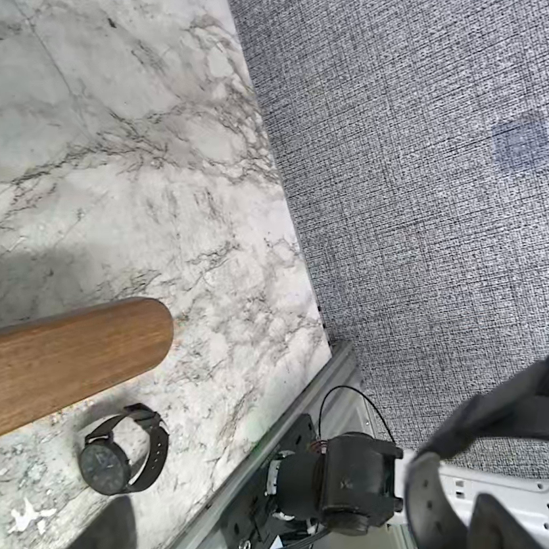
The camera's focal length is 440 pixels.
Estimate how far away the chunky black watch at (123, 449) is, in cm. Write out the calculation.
Actual span ≈ 6.1 cm
Edge pixels: (105, 420), (147, 487)
Span in pixels = √((147 - 105)² + (487 - 420)²) = 79 px
Distance = focal length × actual span / span in pixels = 440 × 6.1 / 79 = 34.0 cm
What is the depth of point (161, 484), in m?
0.385
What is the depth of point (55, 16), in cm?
38.3
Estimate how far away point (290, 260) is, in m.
0.656
